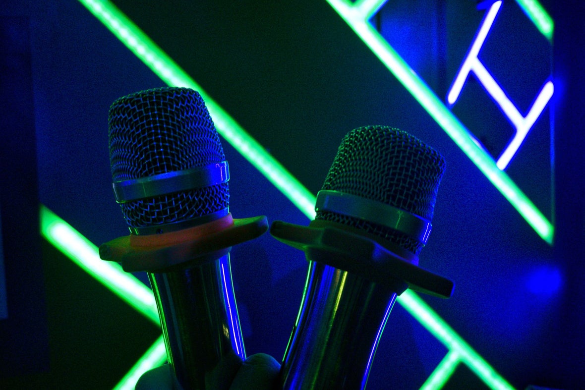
### What's the biggest dimension of the microphone band ring near <374, 213> (centimetres)?
5.1

### Measure the width of the microphone head near <165, 151> from the image. Measure in centimetres.
5.0

